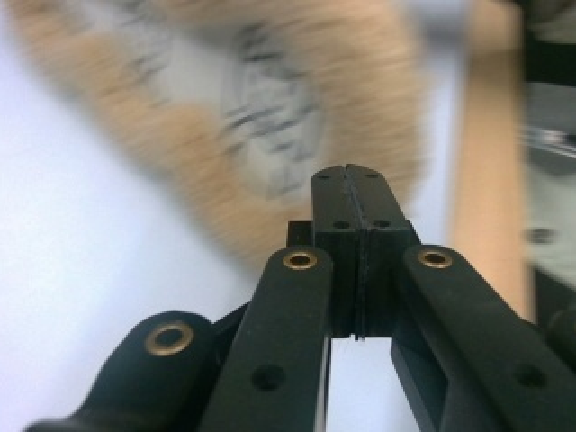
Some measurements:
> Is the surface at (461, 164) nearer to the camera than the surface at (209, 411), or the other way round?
The surface at (209, 411)
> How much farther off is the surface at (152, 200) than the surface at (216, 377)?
14.6 centimetres
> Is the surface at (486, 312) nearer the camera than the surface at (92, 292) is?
Yes
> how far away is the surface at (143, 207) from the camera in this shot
20.7 centimetres
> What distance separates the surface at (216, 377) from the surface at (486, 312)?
4.5 centimetres
